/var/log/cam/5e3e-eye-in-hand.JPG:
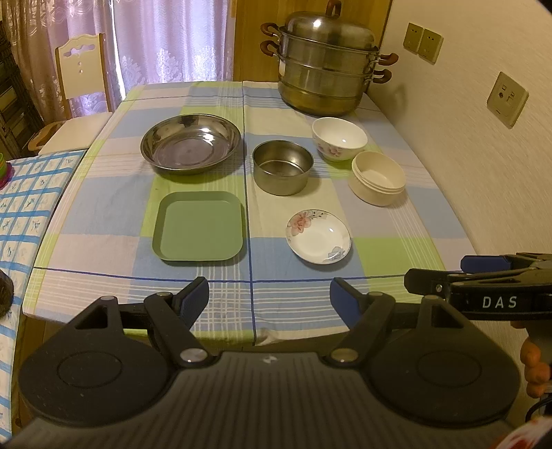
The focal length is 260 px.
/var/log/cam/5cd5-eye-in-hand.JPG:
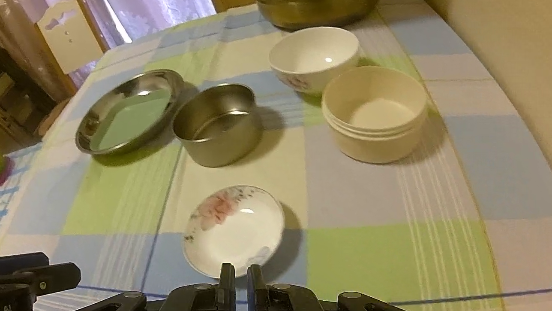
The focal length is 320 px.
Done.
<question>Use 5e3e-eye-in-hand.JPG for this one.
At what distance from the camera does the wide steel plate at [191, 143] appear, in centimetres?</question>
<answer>Approximately 54.3 centimetres</answer>
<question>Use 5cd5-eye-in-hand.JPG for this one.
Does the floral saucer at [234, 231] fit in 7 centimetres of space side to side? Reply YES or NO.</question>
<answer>NO</answer>
